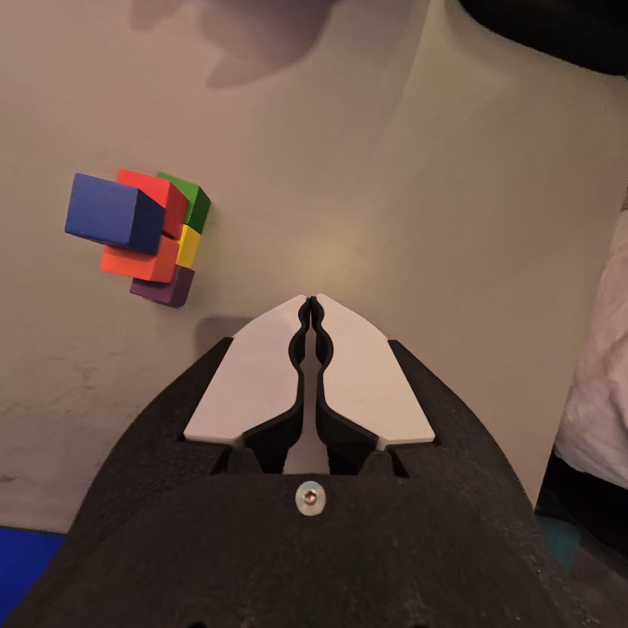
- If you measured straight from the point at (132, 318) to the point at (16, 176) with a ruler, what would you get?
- 115 millimetres.
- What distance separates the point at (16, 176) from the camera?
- 171 millimetres.
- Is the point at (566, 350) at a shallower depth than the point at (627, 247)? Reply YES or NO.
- YES.
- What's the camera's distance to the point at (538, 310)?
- 214 millimetres.
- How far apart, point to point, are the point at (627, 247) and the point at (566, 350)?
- 158 millimetres.
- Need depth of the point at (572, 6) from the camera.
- 182 millimetres.
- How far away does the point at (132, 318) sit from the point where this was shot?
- 184 millimetres.
